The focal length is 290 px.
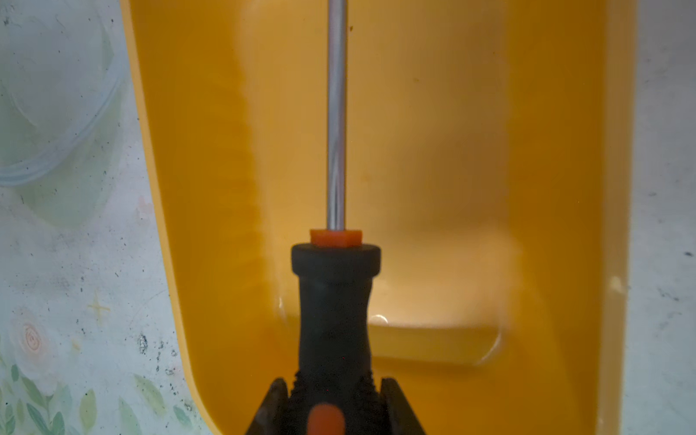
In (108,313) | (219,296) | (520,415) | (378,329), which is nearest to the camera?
(520,415)

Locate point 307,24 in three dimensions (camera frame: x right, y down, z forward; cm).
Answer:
(-2.2, -9.3, 15.1)

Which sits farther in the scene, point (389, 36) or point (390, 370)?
point (390, 370)

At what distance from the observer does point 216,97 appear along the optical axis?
148mm

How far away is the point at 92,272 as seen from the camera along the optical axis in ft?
0.817

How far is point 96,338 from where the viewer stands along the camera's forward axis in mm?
262

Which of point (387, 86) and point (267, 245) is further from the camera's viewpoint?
point (267, 245)

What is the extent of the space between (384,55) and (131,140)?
0.626 ft

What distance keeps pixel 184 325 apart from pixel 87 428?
308 mm

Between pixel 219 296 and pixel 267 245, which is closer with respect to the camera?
pixel 219 296

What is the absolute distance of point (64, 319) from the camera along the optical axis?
0.900 ft

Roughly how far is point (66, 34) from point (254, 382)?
0.276m

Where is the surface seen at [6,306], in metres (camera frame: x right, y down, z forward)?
(-0.383, 0.092, 0.307)

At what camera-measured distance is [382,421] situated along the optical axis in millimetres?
71

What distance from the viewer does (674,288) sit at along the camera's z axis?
0.410 ft

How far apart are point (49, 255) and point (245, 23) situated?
0.288 meters

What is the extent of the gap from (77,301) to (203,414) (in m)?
0.228

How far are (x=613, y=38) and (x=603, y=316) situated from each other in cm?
6.2

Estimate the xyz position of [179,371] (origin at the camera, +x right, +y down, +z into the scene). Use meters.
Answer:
(-0.138, 0.118, 0.231)

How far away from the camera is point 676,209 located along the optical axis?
0.121 metres

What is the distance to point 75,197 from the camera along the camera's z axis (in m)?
0.241

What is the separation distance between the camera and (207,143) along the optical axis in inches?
5.61

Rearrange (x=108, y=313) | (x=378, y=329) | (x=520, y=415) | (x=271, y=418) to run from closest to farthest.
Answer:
(x=271, y=418) → (x=520, y=415) → (x=378, y=329) → (x=108, y=313)
